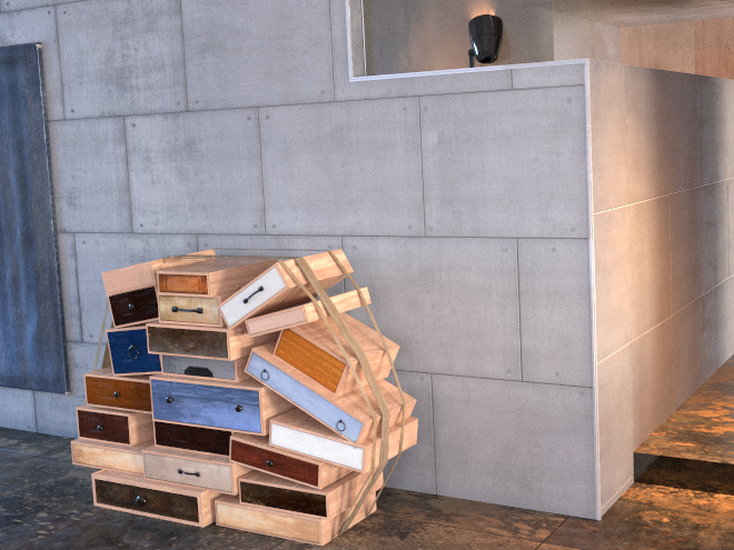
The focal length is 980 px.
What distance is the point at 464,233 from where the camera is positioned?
15.7 feet

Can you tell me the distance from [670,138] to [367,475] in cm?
254

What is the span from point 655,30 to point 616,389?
2381 millimetres

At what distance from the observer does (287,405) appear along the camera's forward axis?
4.81 m

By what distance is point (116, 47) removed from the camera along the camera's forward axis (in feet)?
19.2

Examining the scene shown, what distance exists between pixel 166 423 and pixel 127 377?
0.35 metres

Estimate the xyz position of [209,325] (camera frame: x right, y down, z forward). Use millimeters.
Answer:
(-741, 235, 4734)

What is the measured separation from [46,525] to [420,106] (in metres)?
2.78

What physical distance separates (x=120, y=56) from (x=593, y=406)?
11.1 ft

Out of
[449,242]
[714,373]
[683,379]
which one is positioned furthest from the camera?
[714,373]

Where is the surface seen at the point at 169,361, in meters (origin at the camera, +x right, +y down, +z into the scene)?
(-0.98, 0.43, 4.99)

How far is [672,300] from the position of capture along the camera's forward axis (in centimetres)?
560

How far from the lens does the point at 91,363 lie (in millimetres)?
6330

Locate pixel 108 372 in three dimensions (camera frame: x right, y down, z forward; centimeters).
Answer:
(-136, 52, 535)

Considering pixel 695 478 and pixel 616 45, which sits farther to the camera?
pixel 616 45

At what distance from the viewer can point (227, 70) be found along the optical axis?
5423 millimetres

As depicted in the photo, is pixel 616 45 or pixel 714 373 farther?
pixel 714 373

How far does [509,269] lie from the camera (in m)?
4.67

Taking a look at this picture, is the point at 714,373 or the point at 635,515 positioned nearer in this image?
the point at 635,515

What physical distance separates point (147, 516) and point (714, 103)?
4.33m

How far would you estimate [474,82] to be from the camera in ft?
15.2

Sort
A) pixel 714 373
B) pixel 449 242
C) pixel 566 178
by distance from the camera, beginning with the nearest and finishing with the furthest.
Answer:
pixel 566 178 < pixel 449 242 < pixel 714 373

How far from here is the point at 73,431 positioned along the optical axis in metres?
6.51
